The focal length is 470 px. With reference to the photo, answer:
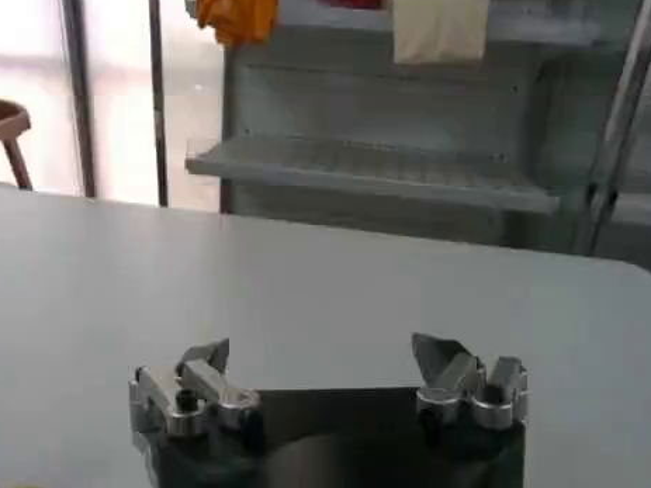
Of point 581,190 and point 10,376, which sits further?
point 581,190

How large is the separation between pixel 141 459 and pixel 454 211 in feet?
4.351

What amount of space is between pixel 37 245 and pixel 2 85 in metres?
1.837

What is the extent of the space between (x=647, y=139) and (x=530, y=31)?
57.5 centimetres

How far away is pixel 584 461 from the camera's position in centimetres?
26.9

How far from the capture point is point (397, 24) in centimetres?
99.9

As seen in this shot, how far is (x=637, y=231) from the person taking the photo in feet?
4.475

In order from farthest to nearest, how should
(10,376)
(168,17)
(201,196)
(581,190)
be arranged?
(201,196) → (168,17) → (581,190) → (10,376)

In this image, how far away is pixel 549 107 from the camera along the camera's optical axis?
4.356ft

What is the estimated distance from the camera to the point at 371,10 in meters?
1.035

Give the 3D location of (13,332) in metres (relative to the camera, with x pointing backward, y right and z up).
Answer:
(-0.338, -0.234, -0.066)

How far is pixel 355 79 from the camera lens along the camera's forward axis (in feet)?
4.583

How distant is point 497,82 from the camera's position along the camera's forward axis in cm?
134.9

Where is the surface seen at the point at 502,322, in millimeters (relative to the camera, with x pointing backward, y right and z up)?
(-412, 156, -69)

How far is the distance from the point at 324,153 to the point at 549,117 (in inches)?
25.48

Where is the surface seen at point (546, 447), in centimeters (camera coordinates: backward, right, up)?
(-27.7, 13.1, -12.1)

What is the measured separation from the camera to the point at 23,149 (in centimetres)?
195.6

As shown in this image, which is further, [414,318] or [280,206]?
[280,206]

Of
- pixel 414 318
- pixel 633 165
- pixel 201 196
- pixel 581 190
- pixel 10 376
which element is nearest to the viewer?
pixel 10 376

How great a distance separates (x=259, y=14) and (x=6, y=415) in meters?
0.967

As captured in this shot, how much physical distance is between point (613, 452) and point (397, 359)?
14.3 cm

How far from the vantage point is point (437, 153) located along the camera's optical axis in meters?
1.414

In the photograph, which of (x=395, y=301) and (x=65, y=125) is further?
(x=65, y=125)
